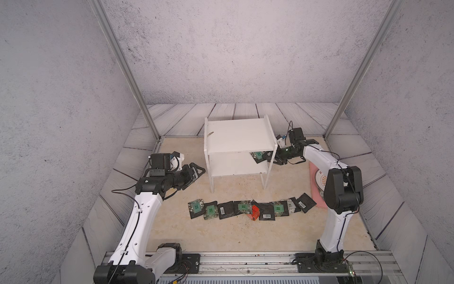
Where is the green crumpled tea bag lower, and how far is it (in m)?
(211, 211), 0.891 m
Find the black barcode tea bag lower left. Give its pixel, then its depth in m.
(225, 209), 0.898 m
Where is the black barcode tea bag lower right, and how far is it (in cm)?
(305, 203), 90.7 cm
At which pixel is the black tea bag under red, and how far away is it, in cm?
(267, 212), 88.3 cm
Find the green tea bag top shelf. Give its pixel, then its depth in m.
(245, 206), 0.906 m
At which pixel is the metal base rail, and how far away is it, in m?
(238, 267), 0.741 m
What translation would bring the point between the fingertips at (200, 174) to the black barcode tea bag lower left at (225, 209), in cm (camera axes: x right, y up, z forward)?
10.5, -19.4, 13.1
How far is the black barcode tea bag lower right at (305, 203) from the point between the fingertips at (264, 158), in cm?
30.4
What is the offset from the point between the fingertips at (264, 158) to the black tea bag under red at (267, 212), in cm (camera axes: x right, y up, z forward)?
0.4, -26.4, -5.3
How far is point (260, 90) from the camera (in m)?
1.023
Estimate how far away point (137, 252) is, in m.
0.402
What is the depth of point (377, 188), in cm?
85.0
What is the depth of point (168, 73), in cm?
94.0
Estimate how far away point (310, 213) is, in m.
0.887
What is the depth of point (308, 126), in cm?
122.6
